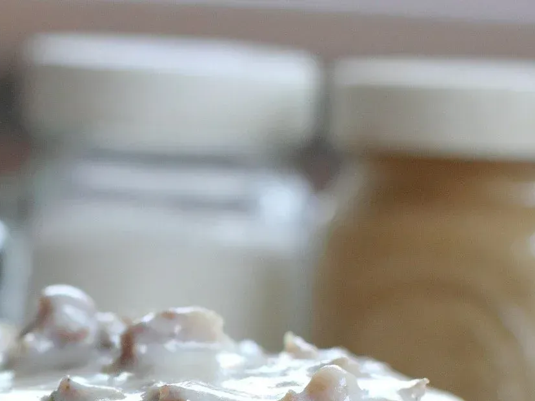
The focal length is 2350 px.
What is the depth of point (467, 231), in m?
0.395
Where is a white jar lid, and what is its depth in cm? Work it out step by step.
Position in the image: (168, 93)
Endpoints: (22, 86), (317, 100)
Size in pixels = √((317 − 22)² + (100 − 86)²) = 295 px
Physical size ≈ 5.4 cm
Depth = focal length × physical size ÷ size in pixels = 2350 × 5.4 ÷ 295 = 43.0 cm
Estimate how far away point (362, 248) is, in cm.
40.6
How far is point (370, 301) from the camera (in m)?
0.404
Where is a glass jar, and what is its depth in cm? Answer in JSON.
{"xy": [155, 183], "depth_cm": 44.5}
